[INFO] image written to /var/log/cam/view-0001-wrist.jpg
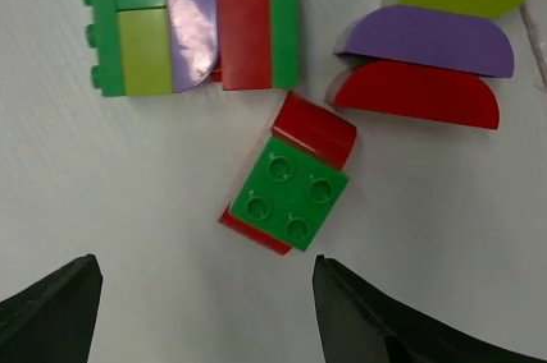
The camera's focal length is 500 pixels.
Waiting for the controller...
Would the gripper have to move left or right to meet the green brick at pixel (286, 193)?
right
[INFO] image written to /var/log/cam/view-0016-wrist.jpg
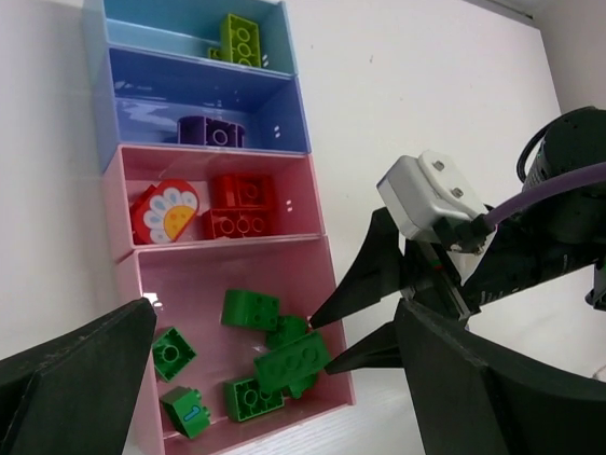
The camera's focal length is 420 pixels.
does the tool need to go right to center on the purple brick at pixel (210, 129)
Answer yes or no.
no
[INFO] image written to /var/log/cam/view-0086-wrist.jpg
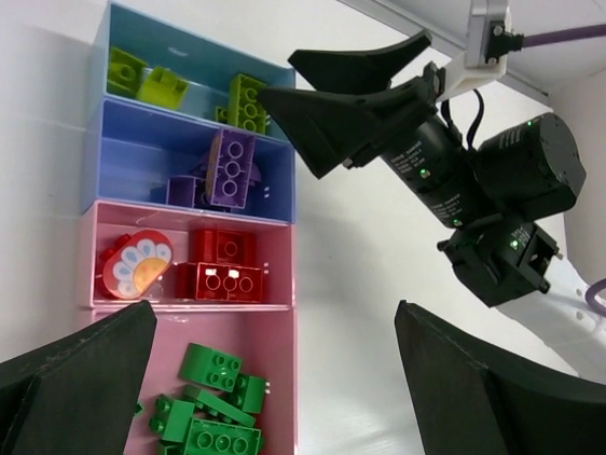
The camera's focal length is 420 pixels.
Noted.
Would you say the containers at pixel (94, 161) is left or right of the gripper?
left
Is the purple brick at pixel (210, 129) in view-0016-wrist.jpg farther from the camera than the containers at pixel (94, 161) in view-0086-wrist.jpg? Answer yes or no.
yes
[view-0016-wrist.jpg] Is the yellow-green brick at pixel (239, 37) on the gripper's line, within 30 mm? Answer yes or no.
no
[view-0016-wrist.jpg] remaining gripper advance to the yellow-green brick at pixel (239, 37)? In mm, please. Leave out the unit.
331
